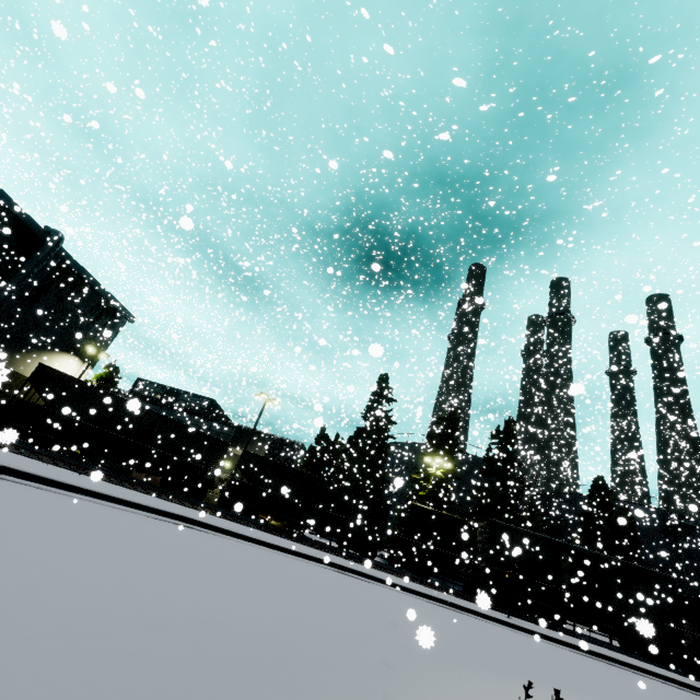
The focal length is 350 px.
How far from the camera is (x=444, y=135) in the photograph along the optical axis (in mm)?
3844

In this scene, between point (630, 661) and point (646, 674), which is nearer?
point (646, 674)

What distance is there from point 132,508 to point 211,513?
1001 centimetres

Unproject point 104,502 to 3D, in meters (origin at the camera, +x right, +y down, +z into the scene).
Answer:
(-6.88, 4.27, 9.80)

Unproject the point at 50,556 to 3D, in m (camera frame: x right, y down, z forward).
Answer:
(-3.44, 2.37, 4.02)

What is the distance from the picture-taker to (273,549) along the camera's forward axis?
13.5m

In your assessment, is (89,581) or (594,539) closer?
(89,581)

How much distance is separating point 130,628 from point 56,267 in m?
40.2

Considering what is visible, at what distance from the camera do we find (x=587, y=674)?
9.95 meters

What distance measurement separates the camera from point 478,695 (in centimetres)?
449

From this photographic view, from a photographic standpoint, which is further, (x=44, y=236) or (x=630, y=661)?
(x=44, y=236)

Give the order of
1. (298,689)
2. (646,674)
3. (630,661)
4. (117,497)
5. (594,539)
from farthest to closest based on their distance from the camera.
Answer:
(594,539), (630,661), (646,674), (117,497), (298,689)

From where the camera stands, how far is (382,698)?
11.0ft

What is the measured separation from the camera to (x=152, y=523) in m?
9.62

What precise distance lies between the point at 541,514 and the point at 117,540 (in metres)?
50.9

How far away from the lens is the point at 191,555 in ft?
23.2

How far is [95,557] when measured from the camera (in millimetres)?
4605

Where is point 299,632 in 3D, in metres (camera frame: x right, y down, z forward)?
(-0.64, 3.57, 4.42)

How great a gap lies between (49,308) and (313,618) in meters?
39.7

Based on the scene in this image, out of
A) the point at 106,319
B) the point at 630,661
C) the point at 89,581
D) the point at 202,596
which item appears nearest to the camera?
the point at 89,581

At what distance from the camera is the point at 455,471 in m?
34.2

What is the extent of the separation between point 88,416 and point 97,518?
16.9 meters

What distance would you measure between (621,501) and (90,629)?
5032cm
